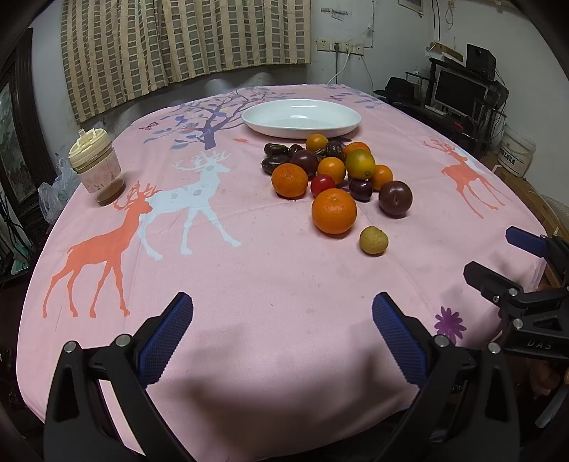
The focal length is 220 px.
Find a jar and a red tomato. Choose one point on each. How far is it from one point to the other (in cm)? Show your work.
Jar: at (103, 177), depth ≈ 25.5 cm
Red tomato: at (320, 183), depth ≈ 24.0 cm
Gap in the image plane ≈ 33.0 cm
Depth gap = 25.5 - 24.0 = 1.5 cm
Distance = √(gap in the image plane² + depth gap²) = √(33.0² + 1.5²) = 33.0 cm
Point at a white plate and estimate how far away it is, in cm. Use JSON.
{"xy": [297, 119], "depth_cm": 45.1}
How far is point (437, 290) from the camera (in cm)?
15.3
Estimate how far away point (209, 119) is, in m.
0.493
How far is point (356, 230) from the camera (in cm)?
21.6
